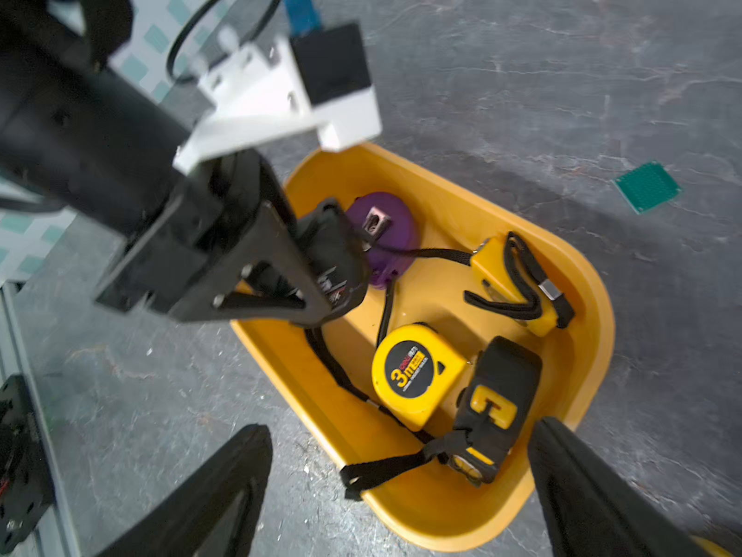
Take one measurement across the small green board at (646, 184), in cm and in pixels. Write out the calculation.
Real size: about 2.9 cm
Edges: (638, 167), (657, 205)
Size in pixels = sqrt((657 - 638)^2 + (205 - 167)^2) = 42 px
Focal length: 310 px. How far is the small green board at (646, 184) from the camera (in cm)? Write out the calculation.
Depth = focal length * real size / size in pixels = 310 * 2.9 / 42 = 21.4 cm
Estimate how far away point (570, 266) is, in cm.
16.6
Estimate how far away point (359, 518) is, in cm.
22.2
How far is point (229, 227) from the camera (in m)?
0.148
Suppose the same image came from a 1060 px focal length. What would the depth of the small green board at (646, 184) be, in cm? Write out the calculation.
Depth = focal length * real size / size in pixels = 1060 * 2.9 / 42 = 73.2 cm
